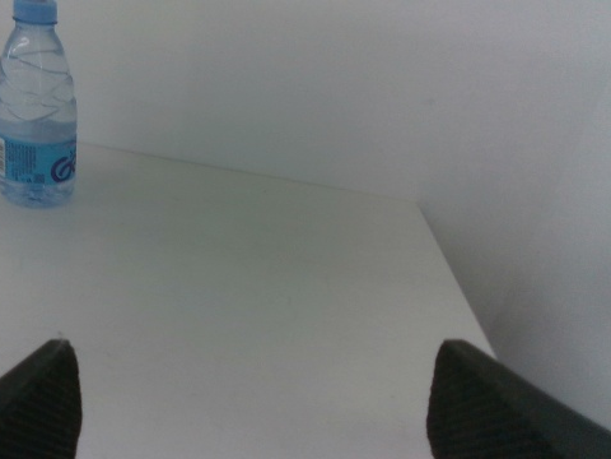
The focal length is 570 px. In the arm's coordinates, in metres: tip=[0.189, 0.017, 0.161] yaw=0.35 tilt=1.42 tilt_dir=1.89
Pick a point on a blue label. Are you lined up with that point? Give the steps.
Blue label: at (31, 163)
Going straight down, the gripper lands: below the picture
Offset right in the picture ≈ -0.148 m
Offset up in the picture ≈ 0.358 m
Picture right, in the arm's axes = (cos(yaw), sin(yaw)) = (cos(0.35), sin(0.35)) = (0.939, 0.343)
Picture up, in the arm's axes = (-sin(yaw), cos(yaw)) = (-0.343, 0.939)
Move = offset right × picture right + offset up × picture up = -0.148 × (0.939, 0.343) + 0.358 × (-0.343, 0.939) = (-0.262, 0.285) m
New position = tip + move = (0.189, 0.017) + (-0.262, 0.285) = (-0.073, 0.302) m
Distance to move = √((-0.262)² + 0.285²) = 0.387 m
Lined up (within 0.02 m)? 0.387 ≥ 0.02, so no
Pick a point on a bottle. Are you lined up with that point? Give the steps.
Bottle: at (35, 101)
Going straight down, the gripper lands: below the picture
Offset right in the picture ≈ -0.147 m
Offset up in the picture ≈ 0.361 m
Picture right, in the arm's axes = (cos(yaw), sin(yaw)) = (cos(0.35), sin(0.35)) = (0.939, 0.343)
Picture up, in the arm's axes = (-sin(yaw), cos(yaw)) = (-0.343, 0.939)
Move = offset right × picture right + offset up × picture up = -0.147 × (0.939, 0.343) + 0.361 × (-0.343, 0.939) = (-0.262, 0.289) m
New position = tip + move = (0.189, 0.017) + (-0.262, 0.289) = (-0.073, 0.306) m
Distance to move = √((-0.262)² + 0.289²) = 0.390 m
Lined up (within 0.02 m)? 0.390 ≥ 0.02, so no
